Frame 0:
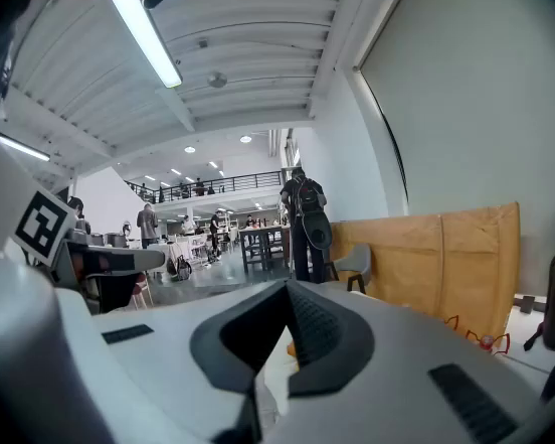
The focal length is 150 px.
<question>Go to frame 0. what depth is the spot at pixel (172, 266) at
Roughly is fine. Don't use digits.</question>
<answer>two hundred forty-three centimetres</answer>
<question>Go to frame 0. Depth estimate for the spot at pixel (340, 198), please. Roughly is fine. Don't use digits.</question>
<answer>one hundred seventy-eight centimetres</answer>
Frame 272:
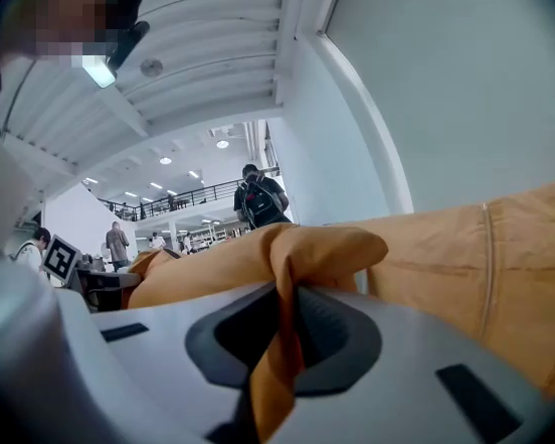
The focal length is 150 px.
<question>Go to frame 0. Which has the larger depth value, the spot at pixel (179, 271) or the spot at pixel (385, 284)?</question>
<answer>the spot at pixel (179, 271)</answer>
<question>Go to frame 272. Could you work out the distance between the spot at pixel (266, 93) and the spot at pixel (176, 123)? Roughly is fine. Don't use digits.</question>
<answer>one hundred twenty-nine centimetres</answer>
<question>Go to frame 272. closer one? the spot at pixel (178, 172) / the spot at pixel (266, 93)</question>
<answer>the spot at pixel (266, 93)</answer>
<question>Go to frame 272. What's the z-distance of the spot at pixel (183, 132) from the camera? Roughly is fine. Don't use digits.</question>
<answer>one hundred sixty-eight centimetres</answer>
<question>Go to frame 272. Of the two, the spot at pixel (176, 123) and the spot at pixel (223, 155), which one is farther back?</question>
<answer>the spot at pixel (223, 155)</answer>
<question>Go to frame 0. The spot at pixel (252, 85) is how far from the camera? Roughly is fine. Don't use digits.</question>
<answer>one hundred forty-eight centimetres</answer>
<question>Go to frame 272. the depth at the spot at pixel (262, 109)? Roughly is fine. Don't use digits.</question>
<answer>one hundred sixty-nine centimetres</answer>
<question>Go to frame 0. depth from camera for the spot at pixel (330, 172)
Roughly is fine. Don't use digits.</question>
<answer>one hundred ninety-two centimetres</answer>
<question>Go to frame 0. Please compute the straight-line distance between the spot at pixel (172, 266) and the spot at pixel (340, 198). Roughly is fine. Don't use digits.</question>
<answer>two hundred ninety-seven centimetres</answer>
